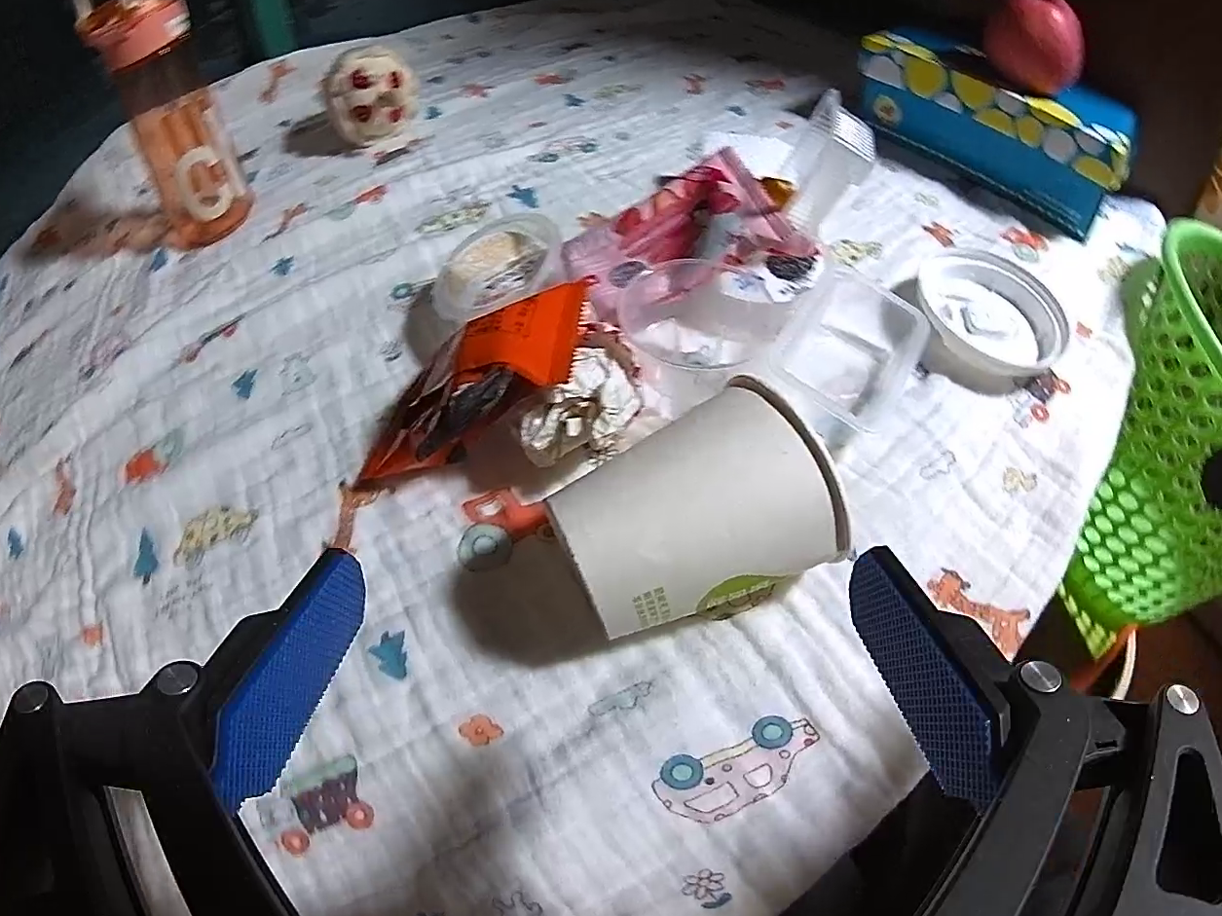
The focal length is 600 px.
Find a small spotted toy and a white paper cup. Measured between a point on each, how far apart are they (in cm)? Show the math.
Small spotted toy: at (369, 97), depth ≈ 41.8 cm
White paper cup: at (690, 501), depth ≈ 17.6 cm
Offset in the image plane ≈ 34.1 cm
Depth offset = 41.8 - 17.6 = 24.2 cm
Total distance = √(offset in the image plane² + depth offset²) = √(34.1² + 24.2²) = 41.8 cm
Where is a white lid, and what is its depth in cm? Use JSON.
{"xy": [987, 321], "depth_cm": 28.6}
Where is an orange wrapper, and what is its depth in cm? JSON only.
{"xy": [496, 365], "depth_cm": 20.8}
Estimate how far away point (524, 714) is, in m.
0.183
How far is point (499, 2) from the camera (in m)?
0.652
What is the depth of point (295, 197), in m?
0.418
